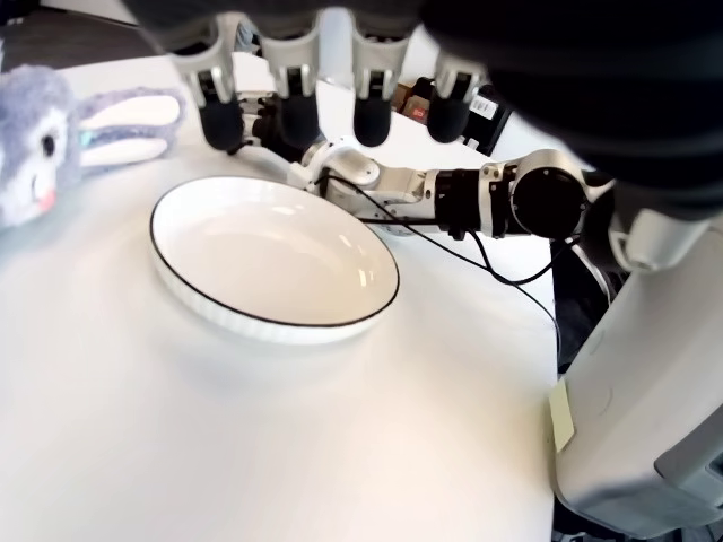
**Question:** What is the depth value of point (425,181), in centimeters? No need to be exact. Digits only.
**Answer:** 44

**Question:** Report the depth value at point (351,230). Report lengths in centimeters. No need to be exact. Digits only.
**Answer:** 42

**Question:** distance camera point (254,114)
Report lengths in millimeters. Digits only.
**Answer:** 471

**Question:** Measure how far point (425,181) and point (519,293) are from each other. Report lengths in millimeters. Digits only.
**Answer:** 183

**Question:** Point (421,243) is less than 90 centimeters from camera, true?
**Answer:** Yes

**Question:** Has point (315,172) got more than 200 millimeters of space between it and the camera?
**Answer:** Yes

